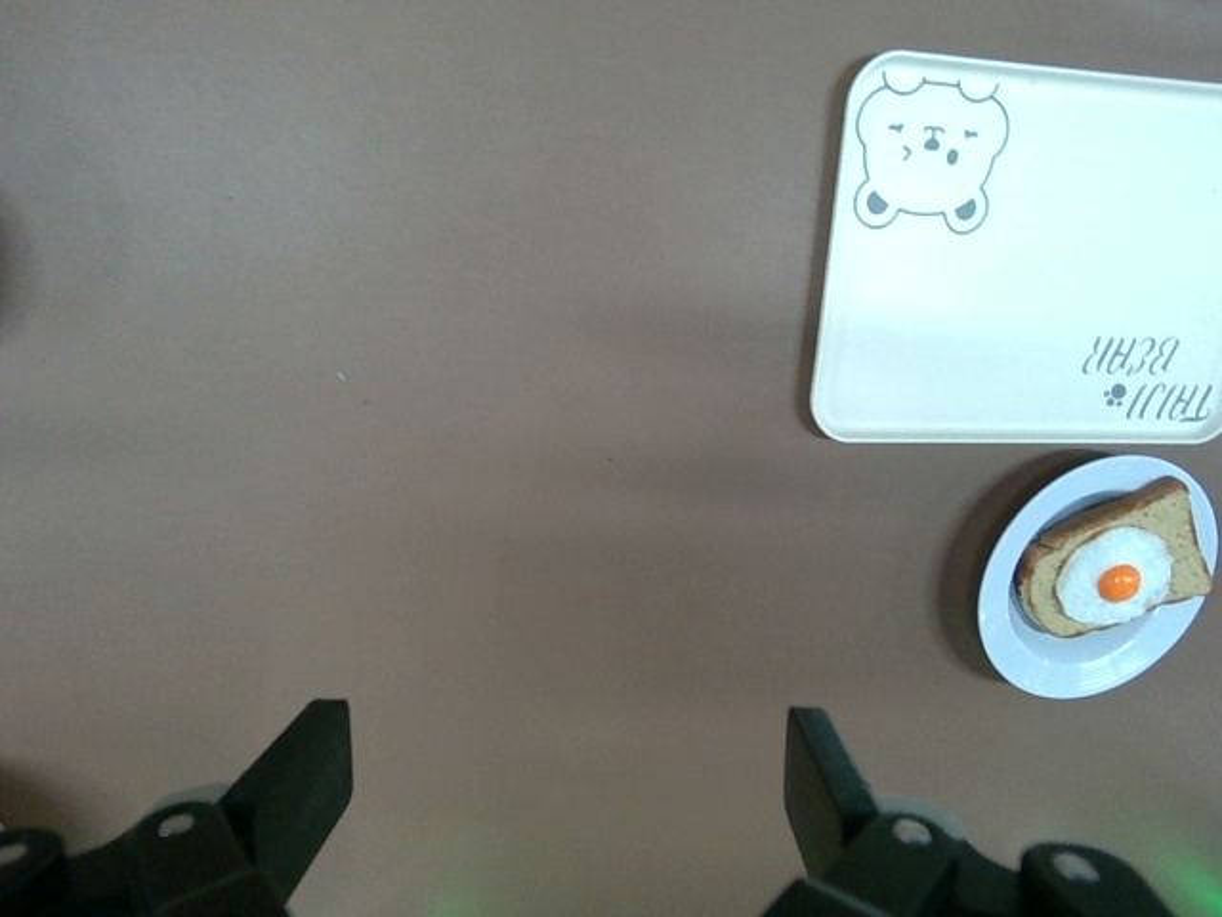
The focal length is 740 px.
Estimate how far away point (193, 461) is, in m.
0.494
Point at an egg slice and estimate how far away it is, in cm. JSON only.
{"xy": [1117, 574], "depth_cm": 59.4}
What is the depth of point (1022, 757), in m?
0.694
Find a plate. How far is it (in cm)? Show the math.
Pixel: (1020, 287)
Opposite edges: (1015, 440), (1019, 63)
Size in pixels = √((1019 − 1015)² + (440 − 63)²) = 377 px
Actual size ≈ 27.3 cm
Distance = focal length × actual size / size in pixels = 740 × 27.3 / 377 = 53.6 cm
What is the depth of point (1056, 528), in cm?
60.3
